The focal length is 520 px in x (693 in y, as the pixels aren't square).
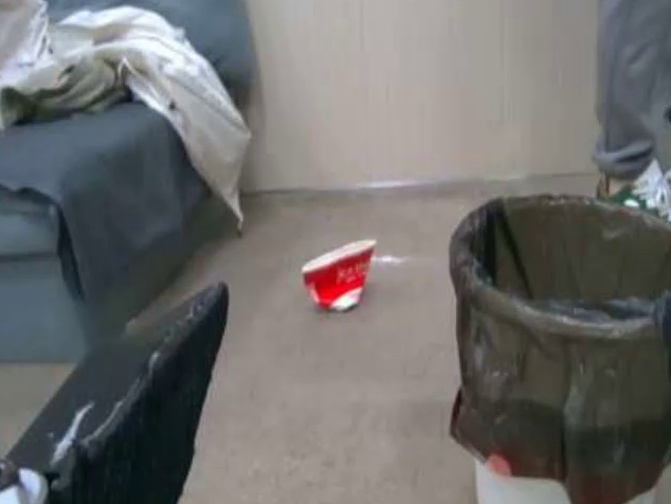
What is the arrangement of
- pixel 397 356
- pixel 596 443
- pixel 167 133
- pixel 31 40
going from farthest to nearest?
pixel 31 40 → pixel 167 133 → pixel 397 356 → pixel 596 443

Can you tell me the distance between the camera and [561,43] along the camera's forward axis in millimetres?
1387

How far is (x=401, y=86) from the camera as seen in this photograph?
1.485 meters

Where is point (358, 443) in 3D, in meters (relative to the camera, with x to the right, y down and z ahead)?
(0.034, 0.202, 0.719)

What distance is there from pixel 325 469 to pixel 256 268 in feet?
1.928

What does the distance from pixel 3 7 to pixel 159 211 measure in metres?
0.552

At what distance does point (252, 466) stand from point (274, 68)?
1026 millimetres

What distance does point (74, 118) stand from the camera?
111.5 cm

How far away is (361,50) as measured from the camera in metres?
1.477

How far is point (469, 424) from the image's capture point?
0.488 m

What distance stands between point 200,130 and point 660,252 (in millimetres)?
964

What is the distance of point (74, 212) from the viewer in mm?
864

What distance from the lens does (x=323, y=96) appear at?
1531 mm

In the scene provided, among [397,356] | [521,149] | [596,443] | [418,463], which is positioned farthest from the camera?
[521,149]

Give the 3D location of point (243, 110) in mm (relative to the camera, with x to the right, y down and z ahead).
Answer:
(-262, -307, 1577)

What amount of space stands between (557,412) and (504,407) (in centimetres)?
4.7

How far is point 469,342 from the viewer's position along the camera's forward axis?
1.663 ft

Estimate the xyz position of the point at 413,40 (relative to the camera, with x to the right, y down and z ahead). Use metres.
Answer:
(0.218, -0.433, 1.447)

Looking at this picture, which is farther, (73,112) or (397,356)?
(73,112)

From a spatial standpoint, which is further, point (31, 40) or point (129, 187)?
point (31, 40)

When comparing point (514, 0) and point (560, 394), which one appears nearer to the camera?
point (560, 394)

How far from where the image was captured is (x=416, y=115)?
150.1cm

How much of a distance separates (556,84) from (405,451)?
1046mm
